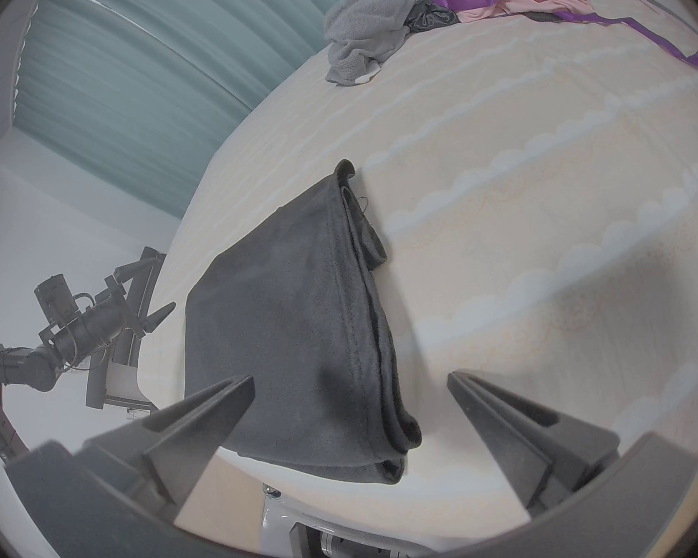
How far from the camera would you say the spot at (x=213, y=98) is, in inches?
around 41.7 in
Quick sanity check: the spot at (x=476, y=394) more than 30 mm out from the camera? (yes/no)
yes
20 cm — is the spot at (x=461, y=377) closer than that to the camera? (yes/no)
yes
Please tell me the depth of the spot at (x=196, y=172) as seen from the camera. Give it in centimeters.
around 160.6 cm
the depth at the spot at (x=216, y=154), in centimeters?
around 111.3 cm
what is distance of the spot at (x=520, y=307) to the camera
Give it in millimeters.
around 85 mm
